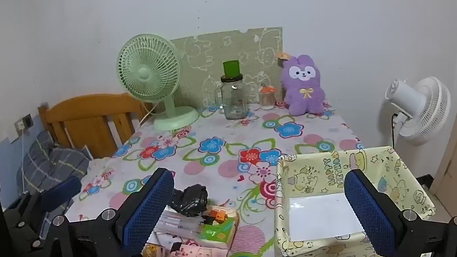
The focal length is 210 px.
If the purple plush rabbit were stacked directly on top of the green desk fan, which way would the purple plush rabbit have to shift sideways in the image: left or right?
left
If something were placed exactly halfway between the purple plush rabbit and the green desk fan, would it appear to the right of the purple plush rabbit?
no
